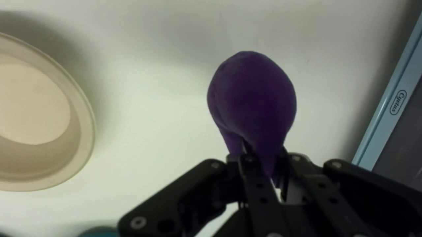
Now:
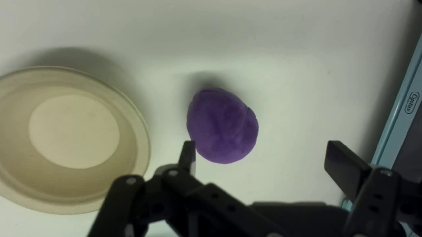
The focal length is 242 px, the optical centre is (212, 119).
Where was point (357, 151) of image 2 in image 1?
[338, 153]
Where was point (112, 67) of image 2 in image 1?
[57, 37]
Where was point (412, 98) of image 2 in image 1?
[398, 98]
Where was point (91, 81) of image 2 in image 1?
[22, 48]
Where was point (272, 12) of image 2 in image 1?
out of view
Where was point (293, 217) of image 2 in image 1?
on the gripper
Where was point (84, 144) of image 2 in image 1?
[32, 119]
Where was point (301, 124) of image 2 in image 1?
hidden
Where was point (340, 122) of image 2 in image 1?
[319, 119]
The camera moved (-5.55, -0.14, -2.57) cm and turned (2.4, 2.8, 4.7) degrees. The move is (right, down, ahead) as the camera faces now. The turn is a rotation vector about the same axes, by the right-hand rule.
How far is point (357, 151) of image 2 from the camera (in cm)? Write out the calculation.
Match in image 1: (338, 153)
Lens distortion: small
Corrected for the turn = (338, 153) rotated by (-2.4, -2.8, -4.7) degrees = (327, 153)
Parallax in x = 327 - 357 = -30 px
Pixels from centre = 327 - 212 = 115 px
Depth = (focal length * move right - pixels from centre * move ahead) / parallax = (242 * (-5.55) - 115 * (-2.57)) / (-30) = (-1343.1 - (-295.55)) / (-30) = -1047.55 / (-30) = 34.9 cm
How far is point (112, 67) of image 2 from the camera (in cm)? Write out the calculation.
Match in image 1: (57, 37)
Lens distortion: small
Corrected for the turn = (57, 37) rotated by (-2.4, -2.8, -4.7) degrees = (36, 59)
Parallax in x = 36 - 112 = -76 px
Pixels from centre = 36 - 212 = -176 px
Depth = (focal length * move right - pixels from centre * move ahead) / parallax = (242 * (-5.55) - (-176) * (-2.57)) / (-76) = (-1343.1 - 452.32) / (-76) = -1795.42 / (-76) = 23.6 cm
